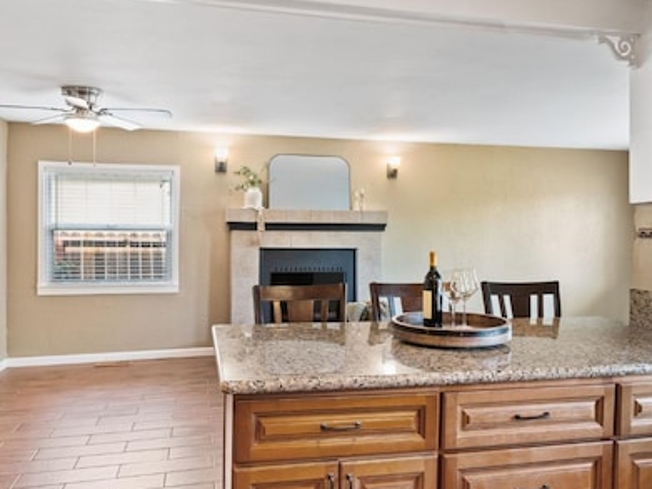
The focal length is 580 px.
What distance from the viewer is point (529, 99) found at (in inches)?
176

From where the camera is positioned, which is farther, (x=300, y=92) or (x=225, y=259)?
(x=225, y=259)

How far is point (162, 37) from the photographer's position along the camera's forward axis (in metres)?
3.17

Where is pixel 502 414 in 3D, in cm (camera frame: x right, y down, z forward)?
(56, 53, 182)

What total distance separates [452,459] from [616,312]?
632 cm

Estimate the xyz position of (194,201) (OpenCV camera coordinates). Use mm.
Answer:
(-1357, -452, 6094)

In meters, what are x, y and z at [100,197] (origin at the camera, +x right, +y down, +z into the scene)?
(-2.25, -0.47, 5.93)

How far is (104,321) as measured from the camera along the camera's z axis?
232 inches

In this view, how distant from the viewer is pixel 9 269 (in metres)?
5.70

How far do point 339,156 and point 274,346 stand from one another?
445 cm

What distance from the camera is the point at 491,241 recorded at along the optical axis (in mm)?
6831

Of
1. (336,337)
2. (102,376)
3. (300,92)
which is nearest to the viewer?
(336,337)

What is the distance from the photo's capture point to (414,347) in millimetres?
2161

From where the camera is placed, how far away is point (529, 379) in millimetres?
1824

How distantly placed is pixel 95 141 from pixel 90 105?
5.14 ft

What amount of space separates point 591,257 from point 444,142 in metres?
2.40

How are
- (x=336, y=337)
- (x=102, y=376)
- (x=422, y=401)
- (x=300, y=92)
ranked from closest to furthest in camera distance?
(x=422, y=401)
(x=336, y=337)
(x=300, y=92)
(x=102, y=376)

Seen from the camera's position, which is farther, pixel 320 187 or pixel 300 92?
pixel 320 187

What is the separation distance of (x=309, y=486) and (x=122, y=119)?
14.1 feet

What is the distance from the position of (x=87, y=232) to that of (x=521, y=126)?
14.4 feet

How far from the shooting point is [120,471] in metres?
3.23

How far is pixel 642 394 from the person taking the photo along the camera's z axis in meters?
1.91
